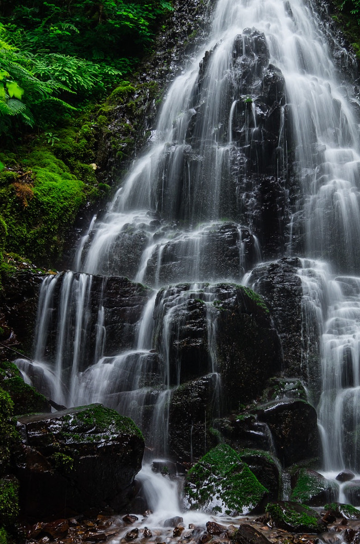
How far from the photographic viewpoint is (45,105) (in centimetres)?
1437

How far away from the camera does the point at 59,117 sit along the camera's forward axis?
14.8 metres

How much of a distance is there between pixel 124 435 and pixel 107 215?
874 centimetres

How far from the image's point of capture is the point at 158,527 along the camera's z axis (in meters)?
4.77

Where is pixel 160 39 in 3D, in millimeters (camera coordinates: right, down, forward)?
(-591, -9454, 19342)

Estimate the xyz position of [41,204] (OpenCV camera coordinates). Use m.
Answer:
(-3.45, -1.63, 11.88)

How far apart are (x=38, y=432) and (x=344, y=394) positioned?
17.4 feet

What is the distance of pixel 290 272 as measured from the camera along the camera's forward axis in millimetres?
9473

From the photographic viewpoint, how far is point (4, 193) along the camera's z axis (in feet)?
37.3

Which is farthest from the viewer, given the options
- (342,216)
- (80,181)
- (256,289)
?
(80,181)

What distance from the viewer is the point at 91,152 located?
569 inches

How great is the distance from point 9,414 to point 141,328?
162 inches

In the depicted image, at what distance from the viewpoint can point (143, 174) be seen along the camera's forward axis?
14.0 meters

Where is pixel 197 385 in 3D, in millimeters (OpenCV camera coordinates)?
(319, 1974, 7150)

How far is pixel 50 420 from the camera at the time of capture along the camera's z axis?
5.37 metres

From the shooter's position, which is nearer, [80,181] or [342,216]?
[342,216]

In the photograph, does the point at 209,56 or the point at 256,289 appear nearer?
the point at 256,289

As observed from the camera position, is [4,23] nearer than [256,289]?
No

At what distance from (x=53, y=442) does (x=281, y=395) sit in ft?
13.5

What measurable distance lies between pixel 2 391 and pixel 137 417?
276 cm

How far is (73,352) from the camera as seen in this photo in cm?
883

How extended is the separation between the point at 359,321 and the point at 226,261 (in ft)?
12.1

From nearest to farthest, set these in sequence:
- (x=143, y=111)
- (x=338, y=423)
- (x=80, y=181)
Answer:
(x=338, y=423) → (x=80, y=181) → (x=143, y=111)
